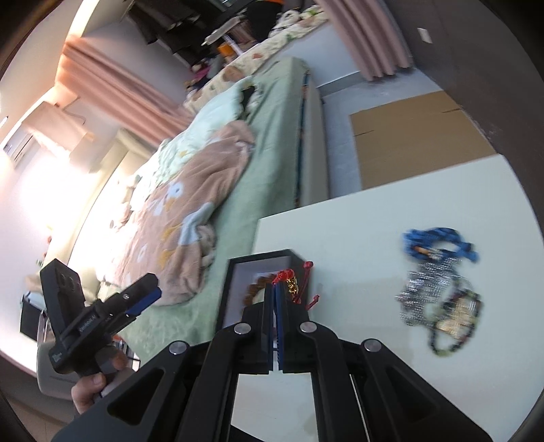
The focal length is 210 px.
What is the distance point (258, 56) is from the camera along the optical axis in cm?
117.5

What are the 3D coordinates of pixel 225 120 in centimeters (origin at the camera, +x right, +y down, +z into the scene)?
(-18.3, -44.1, 72.6)

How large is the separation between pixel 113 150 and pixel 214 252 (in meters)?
2.394

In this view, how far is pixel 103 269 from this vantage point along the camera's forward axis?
1232 millimetres

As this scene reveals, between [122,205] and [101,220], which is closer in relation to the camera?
[122,205]

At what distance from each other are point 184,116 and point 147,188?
0.985 metres

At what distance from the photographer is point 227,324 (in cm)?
26.4

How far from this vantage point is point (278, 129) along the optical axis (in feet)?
1.962

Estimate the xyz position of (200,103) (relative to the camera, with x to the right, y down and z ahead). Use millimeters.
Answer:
(-671, -1222, 1614)

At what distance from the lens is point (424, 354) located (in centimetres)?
14.1

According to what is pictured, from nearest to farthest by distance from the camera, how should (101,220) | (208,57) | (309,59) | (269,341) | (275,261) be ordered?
(269,341) < (275,261) < (309,59) < (101,220) < (208,57)

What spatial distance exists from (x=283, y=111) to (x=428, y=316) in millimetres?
734

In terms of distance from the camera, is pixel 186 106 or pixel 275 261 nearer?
pixel 275 261

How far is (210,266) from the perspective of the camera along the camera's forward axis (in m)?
0.435

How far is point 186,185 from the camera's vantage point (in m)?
0.548

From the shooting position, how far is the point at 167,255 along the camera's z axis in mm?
428

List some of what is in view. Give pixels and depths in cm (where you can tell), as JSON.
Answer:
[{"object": "red cord bracelet", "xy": [289, 277]}, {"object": "blue bracelet", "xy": [439, 241]}, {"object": "white table", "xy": [357, 245], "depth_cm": 25.4}]

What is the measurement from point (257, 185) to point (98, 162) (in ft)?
7.512
